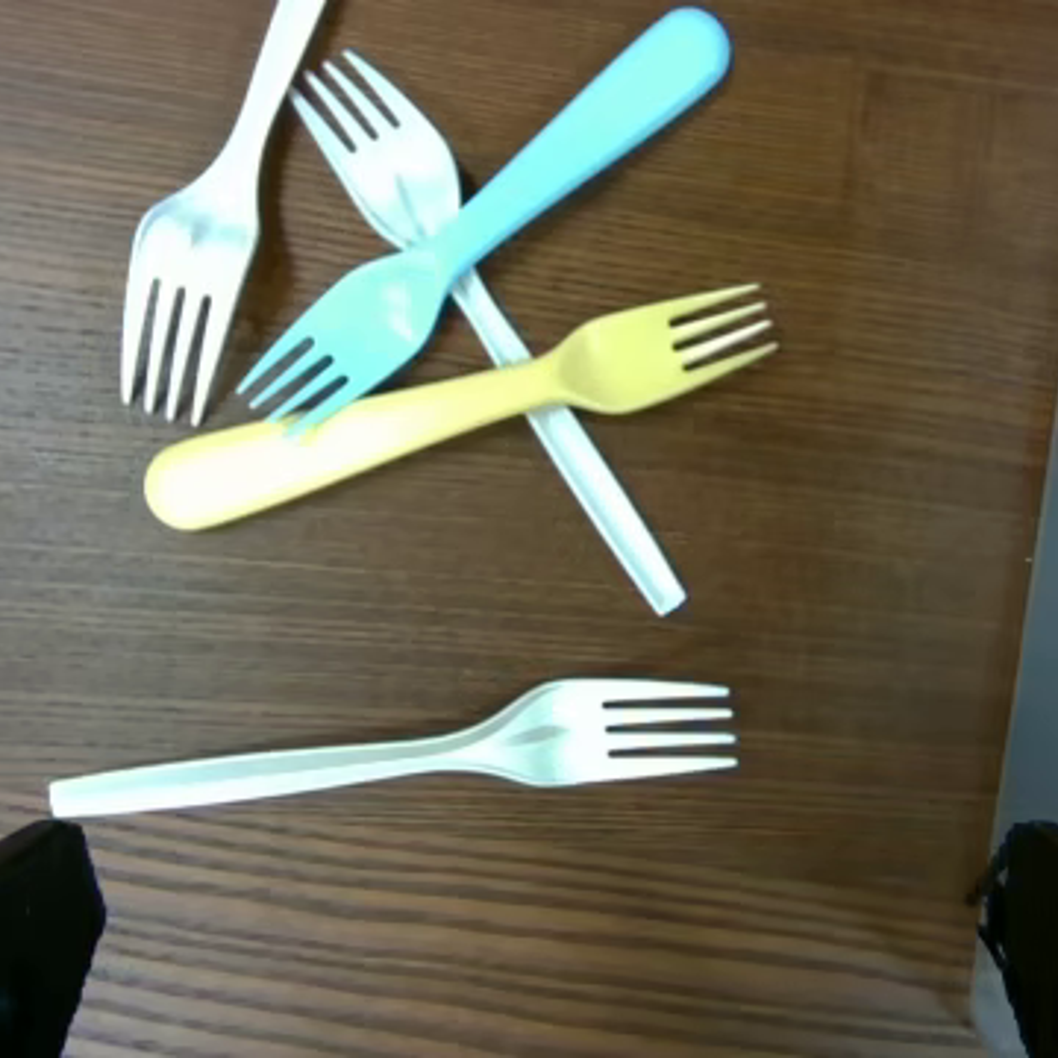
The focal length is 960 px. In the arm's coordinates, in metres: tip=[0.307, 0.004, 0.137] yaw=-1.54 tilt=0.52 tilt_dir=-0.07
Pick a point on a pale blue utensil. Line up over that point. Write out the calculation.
Pale blue utensil: at (360, 336)
Going straight down, the gripper lands at: (514, 701)
Error right in the image ≈ -0.039 m
Error up in the image ≈ 0.089 m
Image right, in the arm's axes = (cos(yaw), sin(yaw)) = (cos(-1.54), sin(-1.54)) = (0.031, -1.000)
Image up, in the arm's axes = (-sin(yaw), cos(yaw)) = (1.000, 0.031)
Move = error right × image right + error up × image up = -0.039 × (0.031, -1.000) + 0.089 × (1.000, 0.031) = (0.088, 0.042) m
New position = tip + move = (0.307, 0.004) + (0.088, 0.042) = (0.395, 0.046) m
Distance to move = √(0.088² + 0.042²) = 0.098 m
Lined up before moving (within 0.02 m)? 0.098 ≥ 0.02, so no
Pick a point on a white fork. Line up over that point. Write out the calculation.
White fork: at (556, 739)
Going straight down, the gripper lands at: (514, 701)
Error right in the image ≈ 0.010 m
Error up in the image ≈ -0.009 m
Image right, in the arm's axes = (cos(yaw), sin(yaw)) = (cos(-1.54), sin(-1.54)) = (0.031, -1.000)
Image up, in the arm's axes = (-sin(yaw), cos(yaw)) = (1.000, 0.031)
Move = error right × image right + error up × image up = 0.010 × (0.031, -1.000) + (-0.009) × (1.000, 0.031) = (-0.009, -0.010) m
New position = tip + move = (0.307, 0.004) + (-0.009, -0.010) = (0.298, -0.006) m
Distance to move = √((-0.009)² + (-0.010)²) = 0.013 m
Lined up before moving (within 0.02 m)? 0.013 < 0.02, so yes
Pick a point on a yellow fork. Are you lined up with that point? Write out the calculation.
Yellow fork: at (236, 471)
Going straight down, the gripper lands at: (514, 701)
Error right in the image ≈ -0.069 m
Error up in the image ≈ 0.056 m
Image right, in the arm's axes = (cos(yaw), sin(yaw)) = (cos(-1.54), sin(-1.54)) = (0.031, -1.000)
Image up, in the arm's axes = (-sin(yaw), cos(yaw)) = (1.000, 0.031)
Move = error right × image right + error up × image up = -0.069 × (0.031, -1.000) + 0.056 × (1.000, 0.031) = (0.054, 0.071) m
New position = tip + move = (0.307, 0.004) + (0.054, 0.071) = (0.361, 0.075) m
Distance to move = √(0.054² + 0.071²) = 0.089 m
Lined up (within 0.02 m)? 0.089 ≥ 0.02, so no
